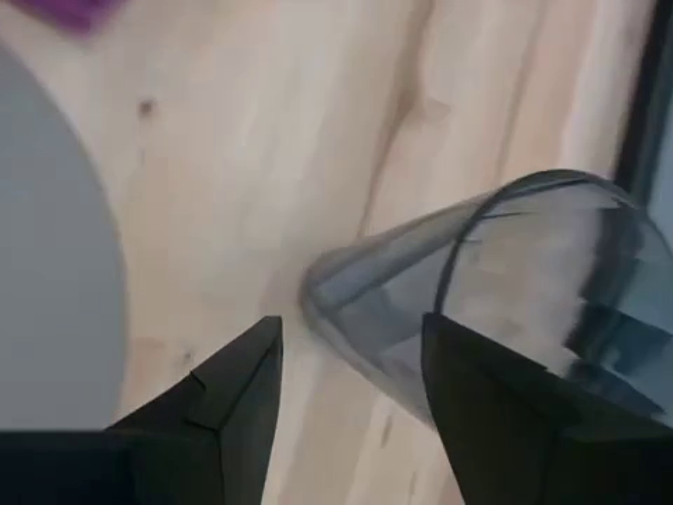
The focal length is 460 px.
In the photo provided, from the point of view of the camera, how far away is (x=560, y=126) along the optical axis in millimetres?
338

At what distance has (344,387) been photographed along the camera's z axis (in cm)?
27.2

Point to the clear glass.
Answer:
(513, 282)

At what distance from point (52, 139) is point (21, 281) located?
73mm

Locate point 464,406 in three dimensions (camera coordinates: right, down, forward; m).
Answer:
(0.023, 0.028, 0.083)

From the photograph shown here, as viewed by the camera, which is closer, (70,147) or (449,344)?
(449,344)

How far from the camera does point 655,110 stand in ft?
1.155

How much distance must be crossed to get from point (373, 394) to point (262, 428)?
0.210 metres

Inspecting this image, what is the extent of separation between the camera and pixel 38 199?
0.713 ft

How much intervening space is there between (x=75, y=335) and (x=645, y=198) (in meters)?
0.385

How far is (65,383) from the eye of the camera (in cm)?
21.9

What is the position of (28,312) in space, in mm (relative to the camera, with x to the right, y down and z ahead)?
(-153, 30, 214)

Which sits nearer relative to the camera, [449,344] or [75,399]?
[449,344]

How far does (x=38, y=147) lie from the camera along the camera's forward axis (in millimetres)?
218

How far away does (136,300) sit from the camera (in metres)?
0.233

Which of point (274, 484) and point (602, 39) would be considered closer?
point (274, 484)

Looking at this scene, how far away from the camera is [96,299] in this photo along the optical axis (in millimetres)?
225

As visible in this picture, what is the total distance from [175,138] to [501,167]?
0.214 meters
